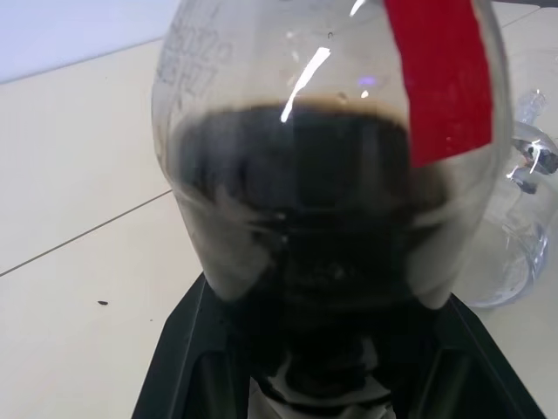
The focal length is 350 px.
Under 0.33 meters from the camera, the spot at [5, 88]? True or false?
False.
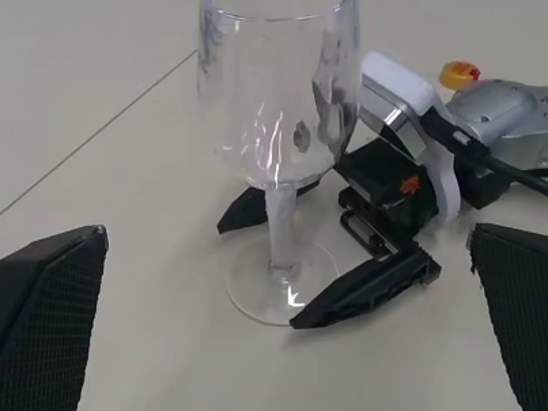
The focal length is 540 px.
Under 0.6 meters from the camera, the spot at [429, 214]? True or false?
True.
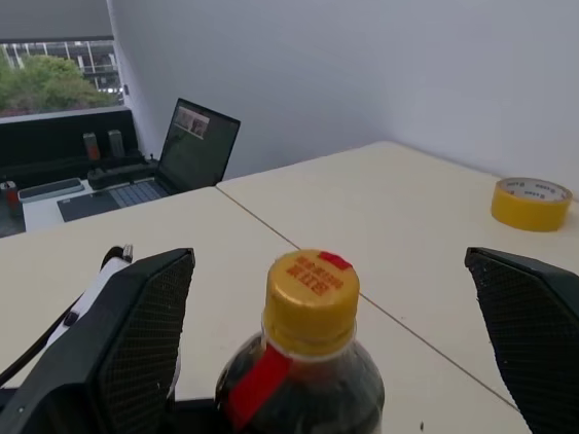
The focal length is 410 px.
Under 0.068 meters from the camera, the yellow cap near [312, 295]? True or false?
False.
